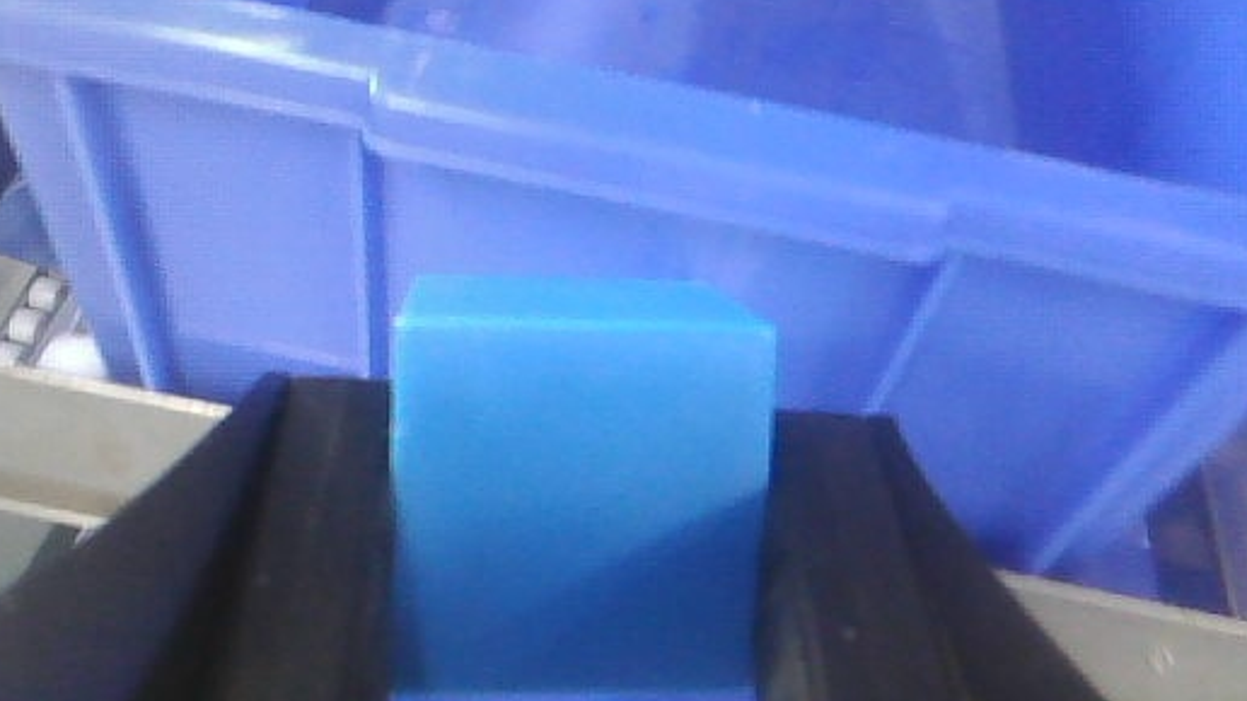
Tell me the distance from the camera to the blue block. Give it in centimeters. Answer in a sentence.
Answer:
It's roughly 10.5 cm from the lens.
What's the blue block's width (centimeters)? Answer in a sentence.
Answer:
I'd estimate 3.3 cm.
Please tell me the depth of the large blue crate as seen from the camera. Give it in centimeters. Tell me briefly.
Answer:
Somewhere near 26.2 cm.
